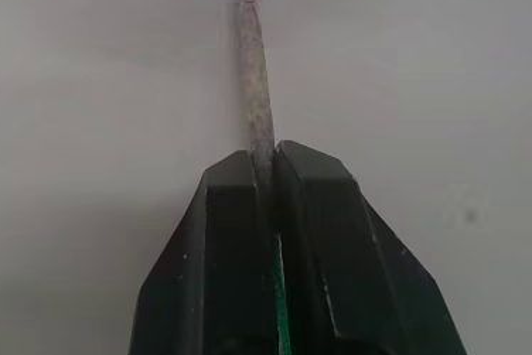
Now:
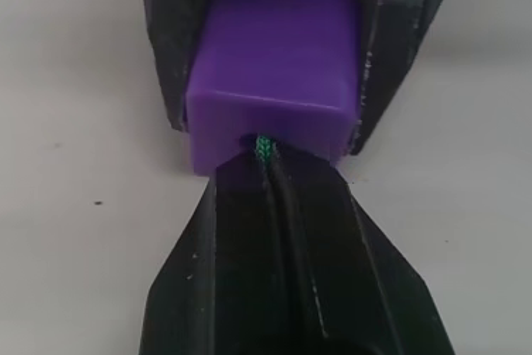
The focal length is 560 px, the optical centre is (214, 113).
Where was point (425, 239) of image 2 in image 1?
[359, 32]
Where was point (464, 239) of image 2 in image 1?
[394, 36]
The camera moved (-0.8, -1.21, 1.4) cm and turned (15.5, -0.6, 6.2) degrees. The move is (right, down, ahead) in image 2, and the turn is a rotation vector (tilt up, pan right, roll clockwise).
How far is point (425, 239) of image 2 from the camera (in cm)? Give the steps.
Same point in image 1: (359, 32)
Lens distortion: small
Corrected for the turn = (359, 32) rotated by (-15.5, 0.6, -6.2) degrees = (363, 169)
Parallax in y = 169 - 239 = -70 px
Pixels from centre = 169 - 113 = 56 px
Depth = (focal length * move down - pixels from centre * move ahead) / parallax = (560 * (-1.21) - 56 * 1.4) / (-70) = (-677.6 - 78.4) / (-70) = -756 / (-70) = 10.8 cm
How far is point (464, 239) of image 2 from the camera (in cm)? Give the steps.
Same point in image 1: (394, 36)
Lens distortion: small
Corrected for the turn = (394, 36) rotated by (-15.5, 0.6, -6.2) degrees = (398, 169)
Parallax in y = 169 - 239 = -70 px
Pixels from centre = 169 - 113 = 56 px
Depth = (focal length * move down - pixels from centre * move ahead) / parallax = (560 * (-1.21) - 56 * 1.4) / (-70) = (-677.6 - 78.4) / (-70) = -756 / (-70) = 10.8 cm
